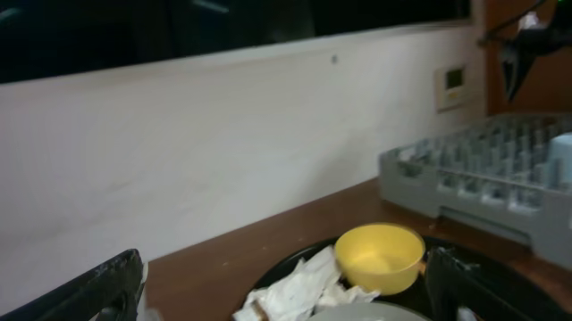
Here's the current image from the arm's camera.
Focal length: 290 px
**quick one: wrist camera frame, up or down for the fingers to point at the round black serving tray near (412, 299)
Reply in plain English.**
Camera frame says down.

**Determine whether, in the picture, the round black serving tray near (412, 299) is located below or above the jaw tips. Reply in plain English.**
The round black serving tray near (412, 299) appears below the jaw tips in the picture.

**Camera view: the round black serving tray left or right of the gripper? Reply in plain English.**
My answer: right.

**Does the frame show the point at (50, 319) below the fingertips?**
Yes.

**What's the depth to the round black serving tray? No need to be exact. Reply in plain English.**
Its depth is about 37 cm.

